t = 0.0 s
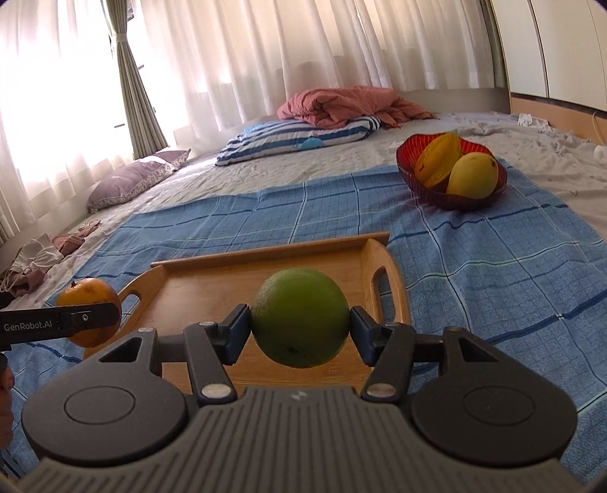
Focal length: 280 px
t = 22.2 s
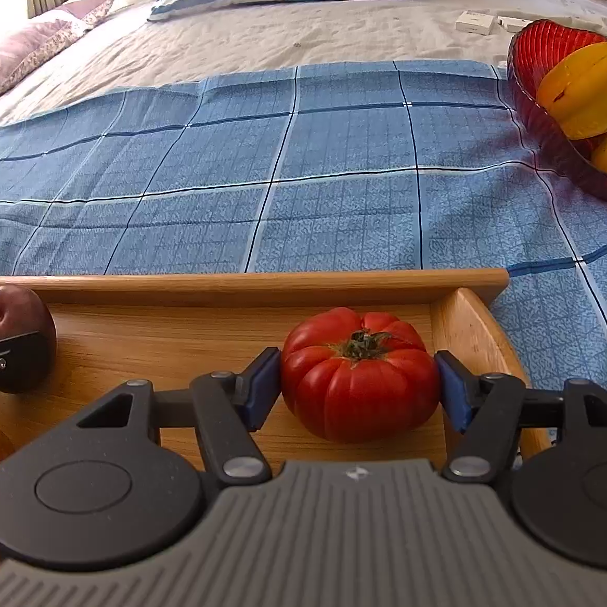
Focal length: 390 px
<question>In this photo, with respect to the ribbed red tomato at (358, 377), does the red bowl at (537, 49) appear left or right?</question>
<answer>right</answer>
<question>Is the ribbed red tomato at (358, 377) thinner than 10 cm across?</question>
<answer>yep</answer>
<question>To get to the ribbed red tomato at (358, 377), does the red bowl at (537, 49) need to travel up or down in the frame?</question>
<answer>down</answer>
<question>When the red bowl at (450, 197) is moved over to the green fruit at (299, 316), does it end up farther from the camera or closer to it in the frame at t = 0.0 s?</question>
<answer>closer</answer>
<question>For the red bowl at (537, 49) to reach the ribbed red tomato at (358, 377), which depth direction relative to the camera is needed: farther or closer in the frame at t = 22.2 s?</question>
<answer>closer</answer>
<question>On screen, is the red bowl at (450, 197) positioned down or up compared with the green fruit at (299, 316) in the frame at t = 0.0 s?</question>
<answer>up</answer>
